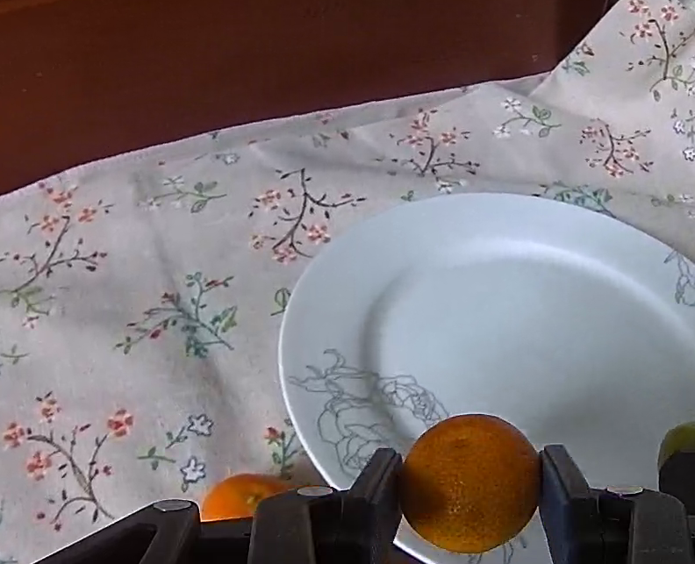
Q1. Depth check: is the surface at 584,3 in front of the surface at 599,393 from the camera's point of view?
A1. No

Q2. the surface at 623,224 or the surface at 51,14 nearer to camera
A2. surface at 51,14

Q3. What's the depth to the surface at 297,260 in metres? Leave out the unit.
A3. 0.293

Q4. What's the 3D distance the surface at 538,320 to the surface at 118,251 in metres? Leave out the unit.
A4. 0.189

Q5. please estimate depth for the surface at 538,320
Answer in metres. Leave out the unit.
A5. 0.267

